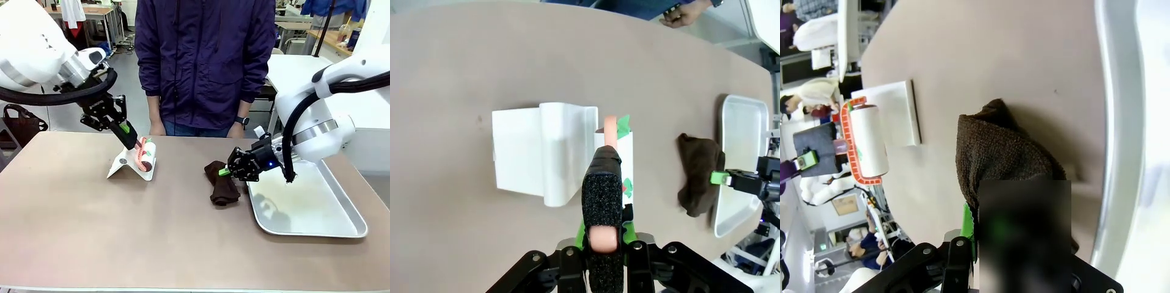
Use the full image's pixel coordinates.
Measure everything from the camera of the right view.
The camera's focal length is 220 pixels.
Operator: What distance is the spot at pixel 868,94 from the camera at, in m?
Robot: Depth: 0.335 meters.
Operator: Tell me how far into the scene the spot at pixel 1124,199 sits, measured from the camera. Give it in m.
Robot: Roughly 0.103 meters.
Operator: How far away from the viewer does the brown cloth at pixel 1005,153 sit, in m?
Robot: I'd say 0.122 meters.
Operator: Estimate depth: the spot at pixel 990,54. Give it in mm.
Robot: About 180 millimeters from the camera.
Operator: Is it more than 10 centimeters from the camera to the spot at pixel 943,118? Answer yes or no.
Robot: Yes
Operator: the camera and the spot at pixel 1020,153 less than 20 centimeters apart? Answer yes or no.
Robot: Yes
